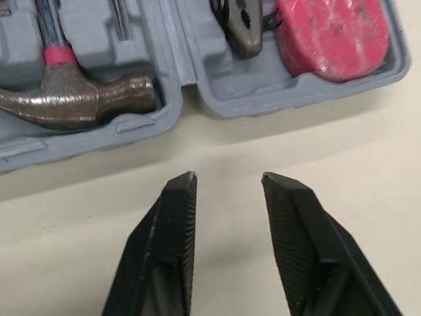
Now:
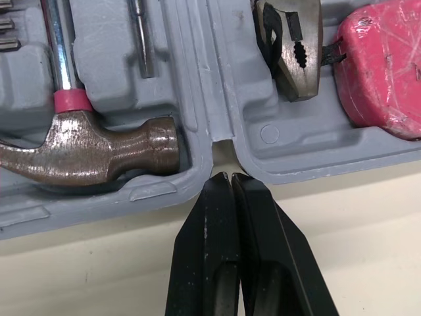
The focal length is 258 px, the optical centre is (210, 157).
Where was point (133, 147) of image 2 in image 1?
moved
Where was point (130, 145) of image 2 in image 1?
moved
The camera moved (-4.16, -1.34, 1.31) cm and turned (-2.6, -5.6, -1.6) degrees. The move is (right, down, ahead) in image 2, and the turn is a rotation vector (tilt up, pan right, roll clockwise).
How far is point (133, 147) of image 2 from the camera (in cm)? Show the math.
In image 1: it moved, so can't triangulate
Depth by eye ≈ 9.3 cm
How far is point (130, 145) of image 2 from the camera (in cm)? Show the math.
In image 1: it moved, so can't triangulate
Depth by eye ≈ 9.3 cm
